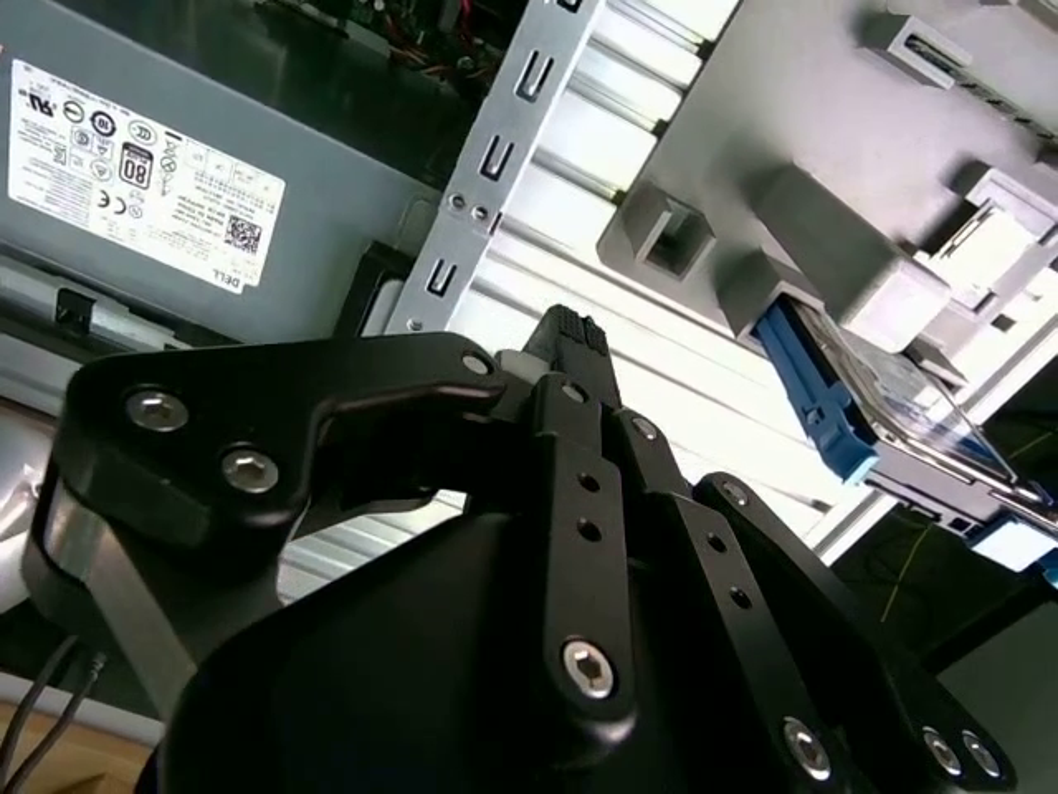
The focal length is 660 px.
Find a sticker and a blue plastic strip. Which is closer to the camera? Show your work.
Sticker: at (93, 164), depth ≈ 19.1 cm
Blue plastic strip: at (820, 401), depth ≈ 26.0 cm
Compare the depths: 19.1 < 26.0
Closer to the camera: sticker
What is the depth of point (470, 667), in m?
0.068
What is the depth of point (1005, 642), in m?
1.618
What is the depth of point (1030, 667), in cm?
155.0
